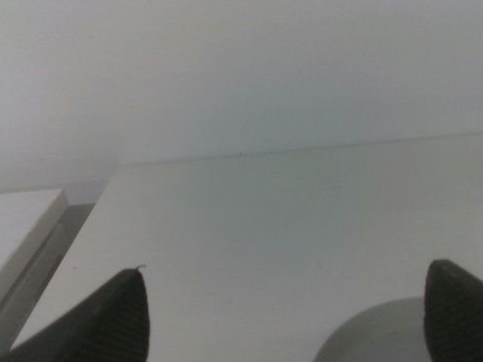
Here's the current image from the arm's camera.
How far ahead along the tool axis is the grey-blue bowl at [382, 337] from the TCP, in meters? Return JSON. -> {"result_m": 0.174}
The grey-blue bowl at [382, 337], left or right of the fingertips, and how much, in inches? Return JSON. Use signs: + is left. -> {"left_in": -3.1}
